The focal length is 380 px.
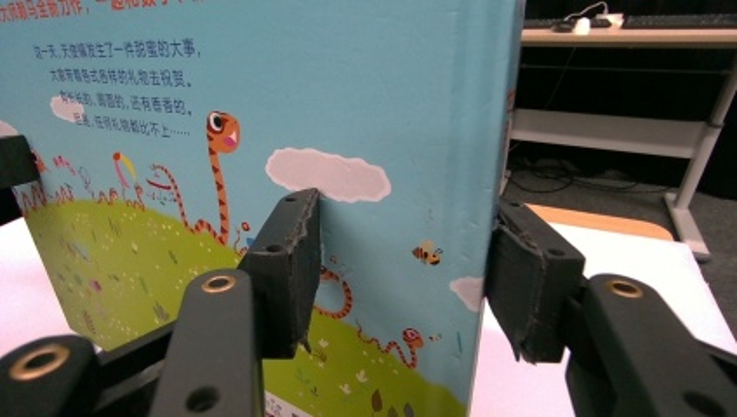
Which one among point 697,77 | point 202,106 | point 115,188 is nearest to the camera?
point 202,106

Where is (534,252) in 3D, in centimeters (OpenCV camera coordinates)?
(3.3, 0.9, 7.5)

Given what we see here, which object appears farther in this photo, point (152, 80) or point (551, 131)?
point (551, 131)

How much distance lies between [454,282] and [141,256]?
0.175 m

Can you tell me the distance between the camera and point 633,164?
1926mm

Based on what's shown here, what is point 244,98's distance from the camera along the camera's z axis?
0.104m

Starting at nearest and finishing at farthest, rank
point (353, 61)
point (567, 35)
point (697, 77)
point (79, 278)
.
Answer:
point (353, 61) → point (79, 278) → point (567, 35) → point (697, 77)

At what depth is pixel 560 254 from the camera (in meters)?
0.074

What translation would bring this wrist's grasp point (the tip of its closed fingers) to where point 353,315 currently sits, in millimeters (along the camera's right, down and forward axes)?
(-13, 26, 1)

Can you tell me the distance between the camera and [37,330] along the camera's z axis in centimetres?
33.3

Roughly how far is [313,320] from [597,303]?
9.1cm

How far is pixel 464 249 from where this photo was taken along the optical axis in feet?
0.278

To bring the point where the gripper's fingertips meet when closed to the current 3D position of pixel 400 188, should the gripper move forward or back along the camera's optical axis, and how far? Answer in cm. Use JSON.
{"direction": "back", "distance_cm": 2.5}

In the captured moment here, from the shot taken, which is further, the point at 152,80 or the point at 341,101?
the point at 152,80

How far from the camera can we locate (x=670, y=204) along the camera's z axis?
5.555 feet

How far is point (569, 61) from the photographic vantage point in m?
1.747

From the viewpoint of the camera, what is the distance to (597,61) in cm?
171.0

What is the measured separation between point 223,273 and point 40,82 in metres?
0.194

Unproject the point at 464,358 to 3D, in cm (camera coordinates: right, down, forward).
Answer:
(2.4, 3.8, 9.4)

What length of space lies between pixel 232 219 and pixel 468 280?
0.090m

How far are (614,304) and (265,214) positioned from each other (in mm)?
96

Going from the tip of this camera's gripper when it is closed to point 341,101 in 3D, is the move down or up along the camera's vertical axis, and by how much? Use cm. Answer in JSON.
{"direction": "up", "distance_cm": 3.1}

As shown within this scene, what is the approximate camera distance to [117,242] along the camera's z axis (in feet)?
0.676

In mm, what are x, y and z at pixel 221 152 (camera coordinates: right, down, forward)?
(-48, -19, 124)

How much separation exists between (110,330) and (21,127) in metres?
0.140

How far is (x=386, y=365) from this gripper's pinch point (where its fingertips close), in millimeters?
41

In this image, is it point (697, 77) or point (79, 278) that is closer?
point (79, 278)
